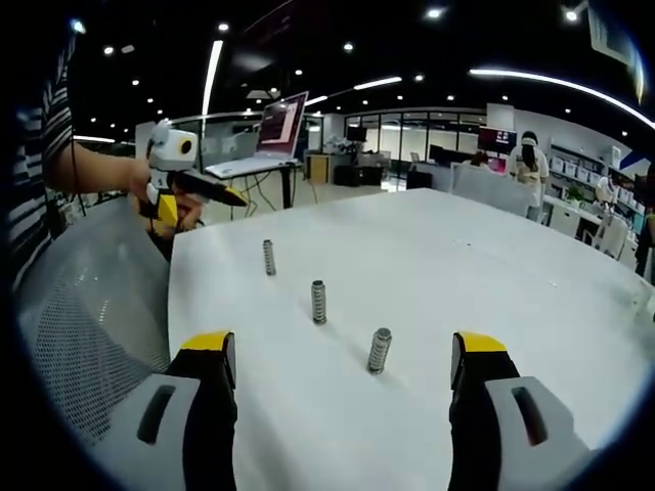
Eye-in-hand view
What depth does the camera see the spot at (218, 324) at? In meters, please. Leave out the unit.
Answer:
0.231
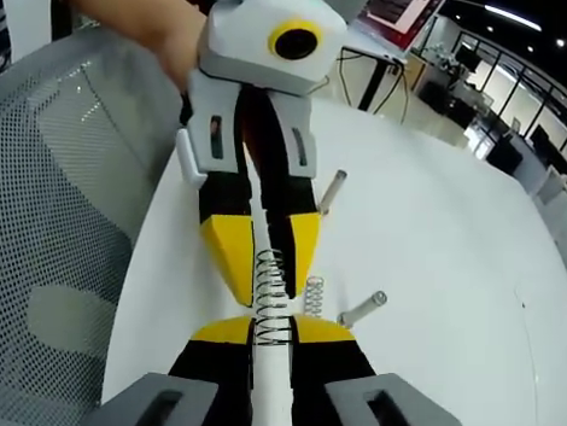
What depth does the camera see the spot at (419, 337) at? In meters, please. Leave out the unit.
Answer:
0.215
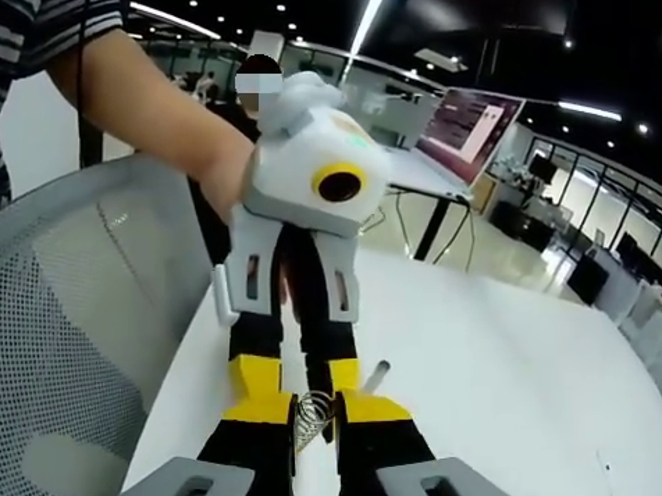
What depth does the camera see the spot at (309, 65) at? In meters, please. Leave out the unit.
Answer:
4.729
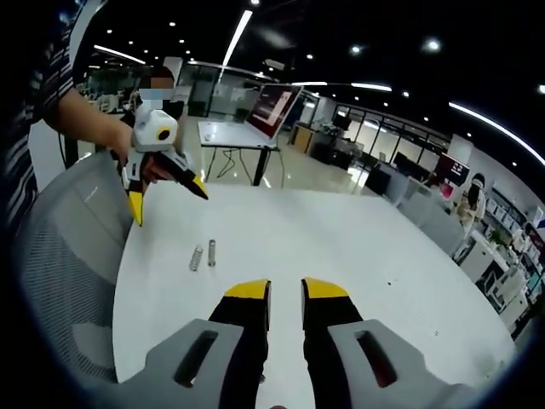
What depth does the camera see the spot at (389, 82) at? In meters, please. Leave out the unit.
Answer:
2.995
